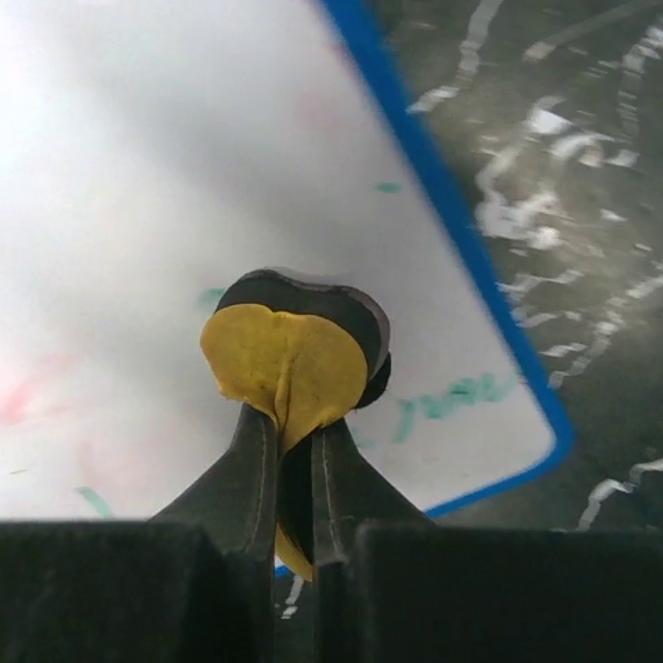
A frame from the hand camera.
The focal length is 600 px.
Operator: Measure the width of the yellow cloth from the image. Measure in centimeters.
Robot: The width of the yellow cloth is 3.1 centimeters.
